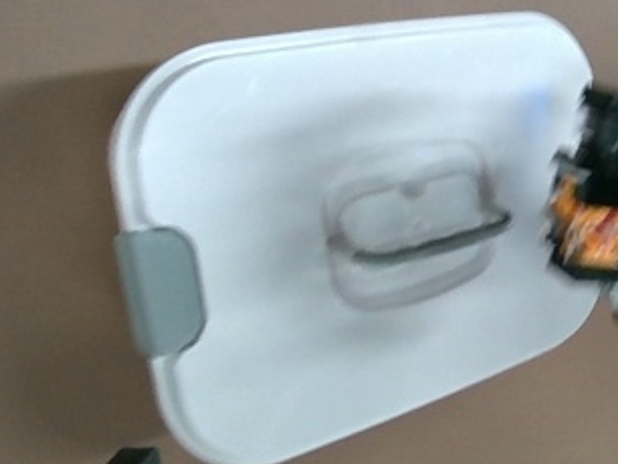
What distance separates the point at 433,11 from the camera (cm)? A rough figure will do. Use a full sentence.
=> In this image, the depth of the point at 433,11 is roughly 64 cm.
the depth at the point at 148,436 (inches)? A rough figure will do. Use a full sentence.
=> Looking through the camera, the point at 148,436 is about 23 in away.
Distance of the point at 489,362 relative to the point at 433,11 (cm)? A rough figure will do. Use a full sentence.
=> The actual distance between the point at 433,11 and the point at 489,362 is close to 30 cm.
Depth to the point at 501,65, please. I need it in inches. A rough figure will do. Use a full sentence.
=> The point at 501,65 is at a depth of 19 in.
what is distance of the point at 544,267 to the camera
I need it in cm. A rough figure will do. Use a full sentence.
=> The range from the camera to the point at 544,267 is 53 cm.
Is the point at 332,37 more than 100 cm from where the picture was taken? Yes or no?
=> No.
